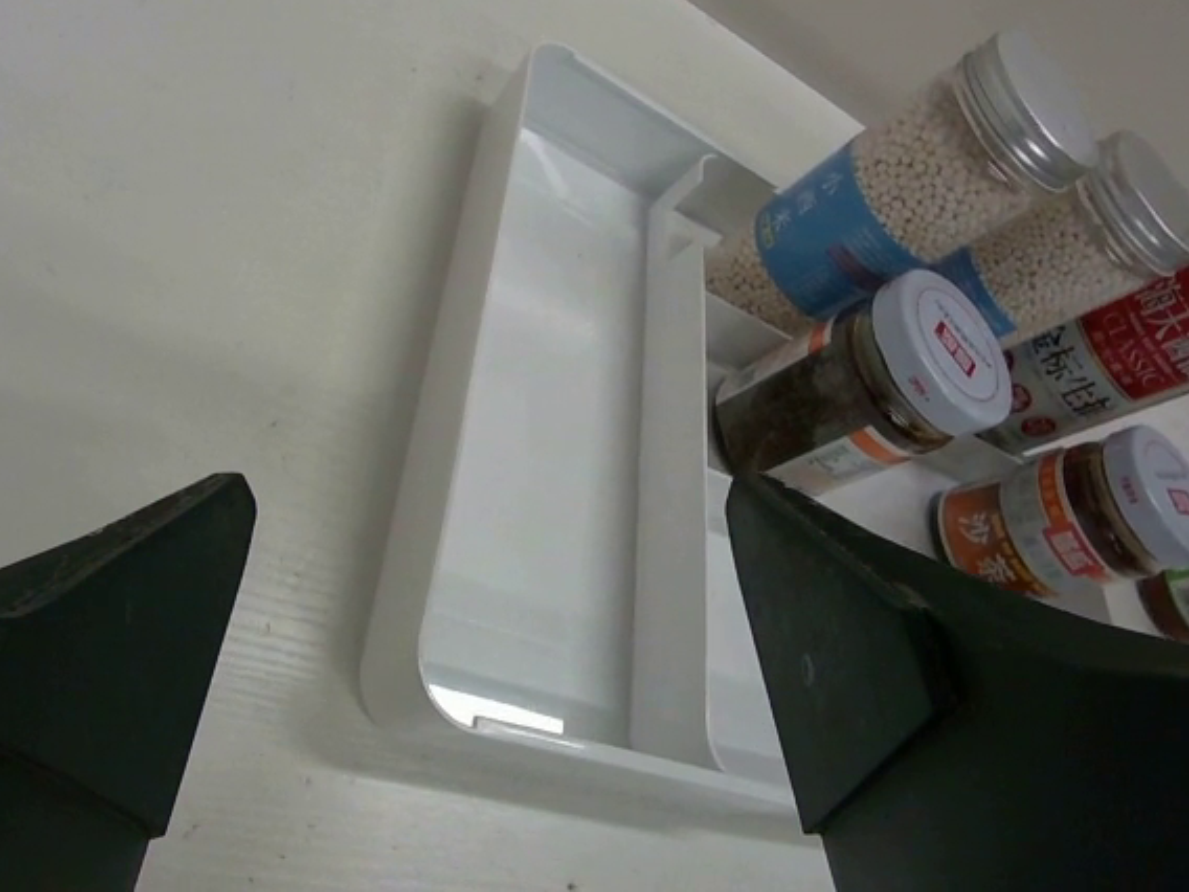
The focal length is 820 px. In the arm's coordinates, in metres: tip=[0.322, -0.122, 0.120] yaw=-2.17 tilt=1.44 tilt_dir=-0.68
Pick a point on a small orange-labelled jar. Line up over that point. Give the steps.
Small orange-labelled jar: pixel (1102, 514)
Going straight down, the gripper lands at: (293, 626)
Error right in the picture ~ 0.304 m
Error up in the picture ~ 0.069 m
Picture right, in the arm's axes = (cos(yaw), sin(yaw)) = (cos(-2.17), sin(-2.17)) = (-0.564, -0.826)
Picture up, in the arm's axes = (-sin(yaw), cos(yaw)) = (0.826, -0.564)
Move = error right * picture right + error up * picture up = 0.304 * (-0.564, -0.826) + 0.069 * (0.826, -0.564) = (-0.114, -0.290) m
Goal = tip + move = (0.322, -0.122) + (-0.114, -0.290) = (0.208, -0.412) m
Length of the move = sqrt((-0.114)**2 + (-0.290)**2) = 0.312 m
Already lined up (within 0.02 m)? 0.312 >= 0.02, so no
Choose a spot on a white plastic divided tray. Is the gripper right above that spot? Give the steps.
White plastic divided tray: pixel (557, 625)
Going straight down, the gripper lands at: (293, 626)
Error right in the picture ~ 0.087 m
Error up in the picture ~ 0.012 m
Picture right, in the arm's axes = (cos(yaw), sin(yaw)) = (cos(-2.17), sin(-2.17)) = (-0.564, -0.826)
Picture up, in the arm's axes = (-sin(yaw), cos(yaw)) = (0.826, -0.564)
Move = error right * picture right + error up * picture up = 0.087 * (-0.564, -0.826) + 0.012 * (0.826, -0.564) = (-0.039, -0.079) m
Goal = tip + move = (0.322, -0.122) + (-0.039, -0.079) = (0.283, -0.201) m
Length of the move = sqrt((-0.039)**2 + (-0.079)**2) = 0.088 m
Lined up (within 0.02 m)? 0.088 >= 0.02, so no
